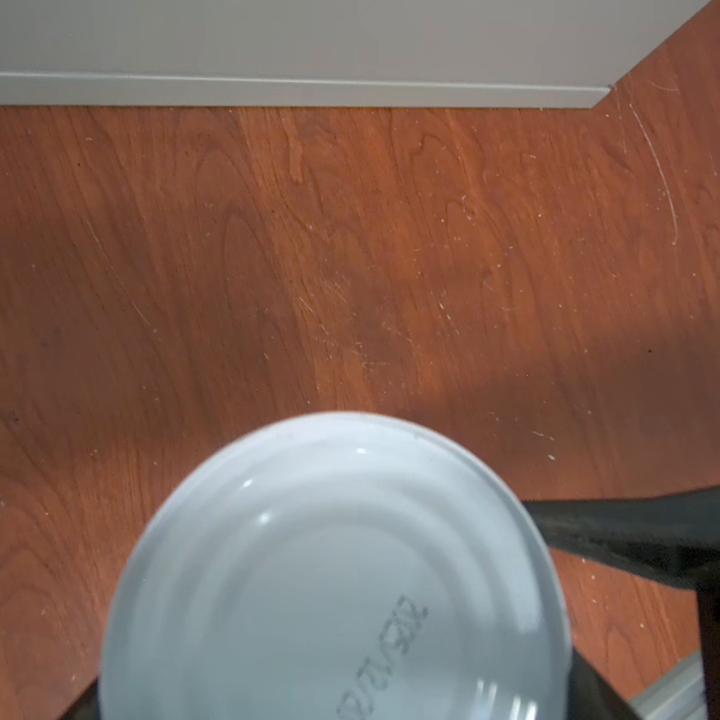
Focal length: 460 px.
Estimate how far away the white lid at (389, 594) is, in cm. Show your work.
True size ≈ 7.2 cm
Opposite edges: (116, 594), (561, 594)
Apparent size = 561 - 116 = 445 px
Depth = focal length * true size / apparent size = 460 * 7.2 / 445 = 7.4 cm
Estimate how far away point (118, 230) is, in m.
0.240
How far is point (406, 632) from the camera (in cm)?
7.7
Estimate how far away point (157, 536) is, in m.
0.072
